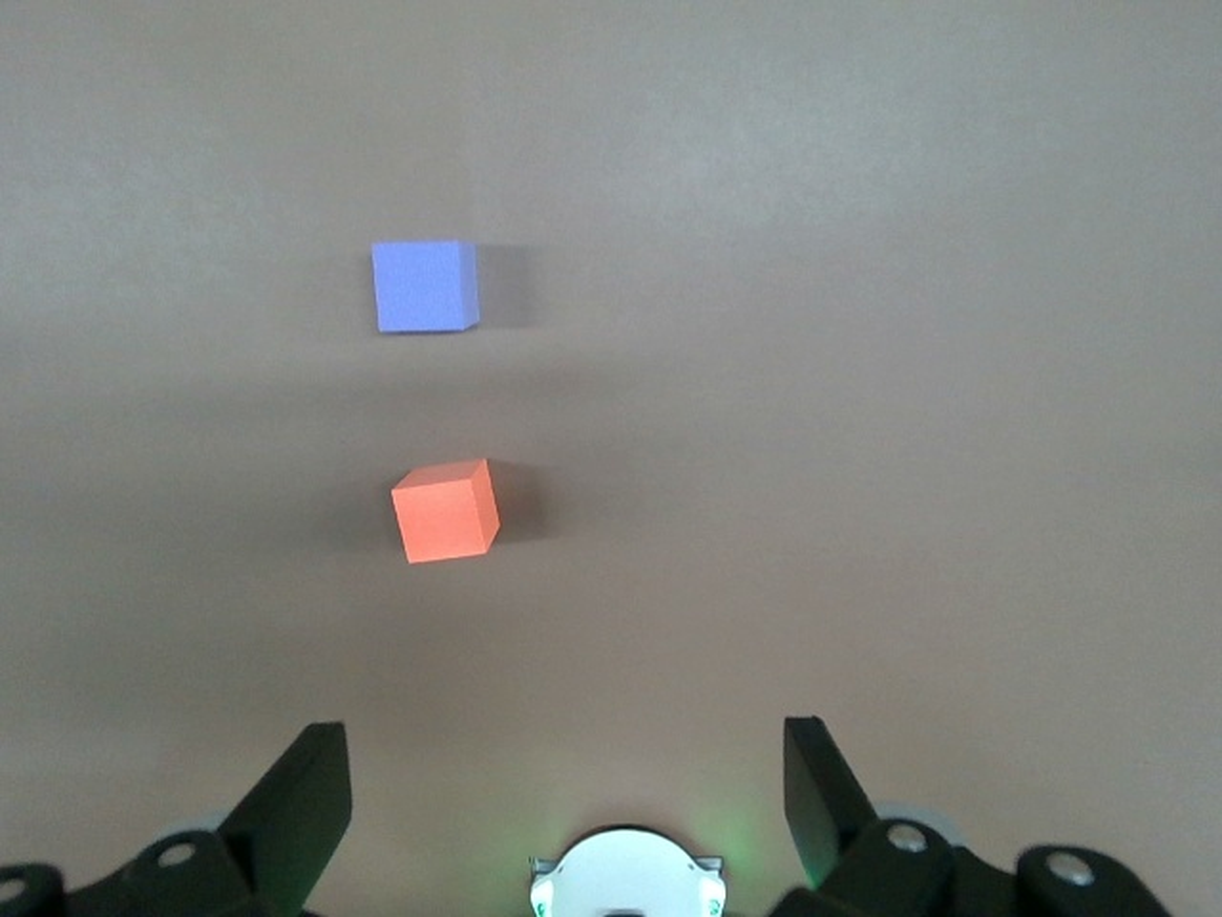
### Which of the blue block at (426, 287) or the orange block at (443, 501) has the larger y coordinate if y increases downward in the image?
the orange block

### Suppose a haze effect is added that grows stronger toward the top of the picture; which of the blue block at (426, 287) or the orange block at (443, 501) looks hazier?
the blue block

